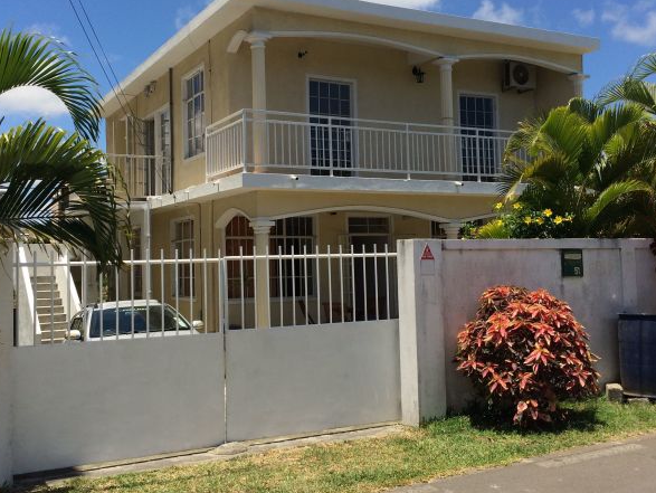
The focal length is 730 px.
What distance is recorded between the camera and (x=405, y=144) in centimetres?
1445

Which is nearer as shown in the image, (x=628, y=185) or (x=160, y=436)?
(x=160, y=436)

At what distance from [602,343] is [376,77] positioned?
24.8ft

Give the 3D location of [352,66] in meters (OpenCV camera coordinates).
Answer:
(0.48, -3.54, 14.22)

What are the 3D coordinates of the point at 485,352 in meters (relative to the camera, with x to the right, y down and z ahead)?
(1.57, 1.05, 7.35)

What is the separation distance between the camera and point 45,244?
538 cm

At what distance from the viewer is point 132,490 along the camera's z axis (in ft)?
18.4

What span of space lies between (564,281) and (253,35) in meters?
6.22

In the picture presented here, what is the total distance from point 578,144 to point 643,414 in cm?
340

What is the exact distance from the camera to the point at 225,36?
12.7 meters

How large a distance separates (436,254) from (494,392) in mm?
1491

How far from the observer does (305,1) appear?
11.7 meters

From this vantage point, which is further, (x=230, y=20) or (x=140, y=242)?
(x=140, y=242)

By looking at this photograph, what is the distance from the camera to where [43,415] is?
19.8 ft

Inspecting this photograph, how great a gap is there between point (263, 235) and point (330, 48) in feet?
15.0

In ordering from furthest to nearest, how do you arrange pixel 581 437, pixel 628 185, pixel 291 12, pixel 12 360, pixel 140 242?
pixel 140 242 → pixel 291 12 → pixel 628 185 → pixel 581 437 → pixel 12 360

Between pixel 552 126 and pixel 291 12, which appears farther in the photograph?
pixel 291 12

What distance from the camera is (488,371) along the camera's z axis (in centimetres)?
722

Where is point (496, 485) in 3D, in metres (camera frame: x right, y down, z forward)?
(1.29, 1.83, 5.70)

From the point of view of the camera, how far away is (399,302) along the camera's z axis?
7671 millimetres

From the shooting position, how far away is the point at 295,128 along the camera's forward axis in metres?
12.9

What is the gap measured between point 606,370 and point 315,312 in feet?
19.0

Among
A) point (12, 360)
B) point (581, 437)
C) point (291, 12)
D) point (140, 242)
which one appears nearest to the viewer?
point (12, 360)
